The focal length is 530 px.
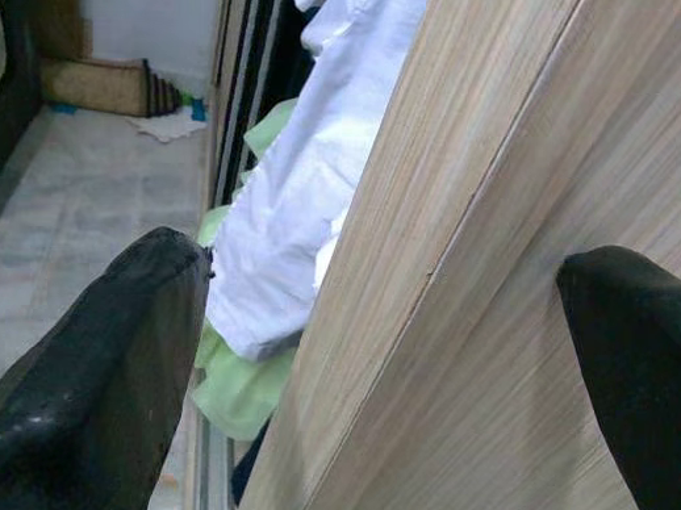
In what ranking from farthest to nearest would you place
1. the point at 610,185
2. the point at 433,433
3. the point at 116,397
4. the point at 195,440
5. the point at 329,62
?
1. the point at 195,440
2. the point at 329,62
3. the point at 433,433
4. the point at 610,185
5. the point at 116,397

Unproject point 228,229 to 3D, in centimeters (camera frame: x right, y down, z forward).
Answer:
(-13.2, -3.0, 63.2)

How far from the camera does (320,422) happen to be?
0.428 feet

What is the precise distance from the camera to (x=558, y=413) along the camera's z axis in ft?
0.40

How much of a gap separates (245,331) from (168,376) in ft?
1.69

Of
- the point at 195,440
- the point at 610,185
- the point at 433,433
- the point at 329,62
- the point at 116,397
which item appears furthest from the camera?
the point at 195,440

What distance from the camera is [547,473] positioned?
5.33 inches

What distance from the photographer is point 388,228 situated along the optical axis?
0.329ft

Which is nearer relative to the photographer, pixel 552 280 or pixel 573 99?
pixel 573 99

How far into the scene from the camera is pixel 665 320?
2.77 inches

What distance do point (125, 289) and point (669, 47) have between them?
8.0 centimetres

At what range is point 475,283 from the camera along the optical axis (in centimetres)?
9.1

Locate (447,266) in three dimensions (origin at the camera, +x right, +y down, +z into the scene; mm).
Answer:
(17, 2, 86)

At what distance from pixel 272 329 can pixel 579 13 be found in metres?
0.53

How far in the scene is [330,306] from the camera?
5.05 inches

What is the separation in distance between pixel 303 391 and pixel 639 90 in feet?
0.35

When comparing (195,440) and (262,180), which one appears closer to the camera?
(262,180)

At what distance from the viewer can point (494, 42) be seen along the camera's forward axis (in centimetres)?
7.4

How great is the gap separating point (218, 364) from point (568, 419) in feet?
1.88

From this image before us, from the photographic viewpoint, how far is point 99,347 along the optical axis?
0.06m

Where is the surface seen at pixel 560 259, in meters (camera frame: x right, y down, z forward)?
(0.039, 0.001, 0.095)

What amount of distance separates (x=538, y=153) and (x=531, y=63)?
0.01m

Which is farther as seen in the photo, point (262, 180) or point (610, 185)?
point (262, 180)
